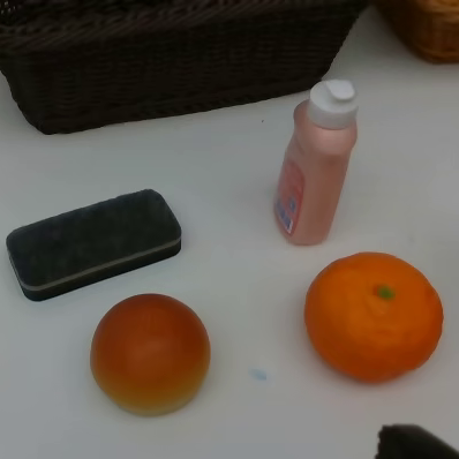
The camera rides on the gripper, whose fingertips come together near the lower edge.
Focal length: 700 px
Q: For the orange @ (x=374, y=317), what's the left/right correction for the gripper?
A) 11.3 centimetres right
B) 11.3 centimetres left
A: A)
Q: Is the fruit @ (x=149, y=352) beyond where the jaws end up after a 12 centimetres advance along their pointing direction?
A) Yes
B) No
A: A)
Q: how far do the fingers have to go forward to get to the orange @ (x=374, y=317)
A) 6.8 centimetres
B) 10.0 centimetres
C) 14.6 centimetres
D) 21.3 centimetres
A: D)
